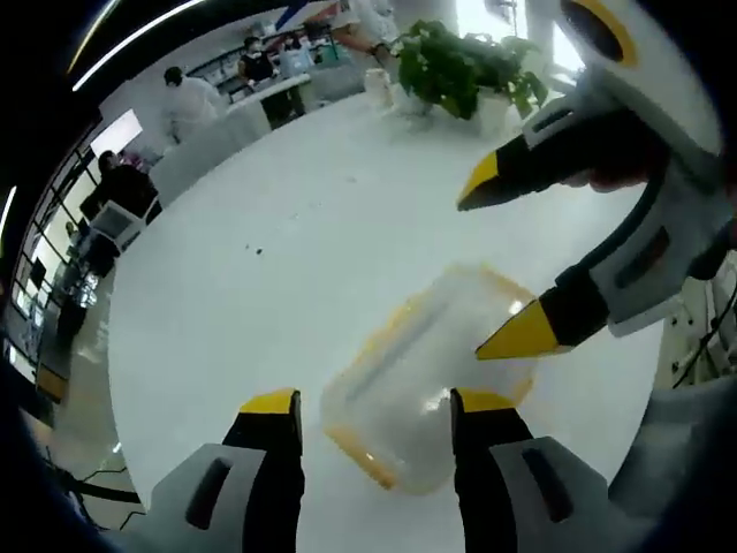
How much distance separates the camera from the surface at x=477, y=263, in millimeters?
285 mm
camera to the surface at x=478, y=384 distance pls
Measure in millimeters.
205 mm
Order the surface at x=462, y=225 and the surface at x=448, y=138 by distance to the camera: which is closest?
the surface at x=462, y=225
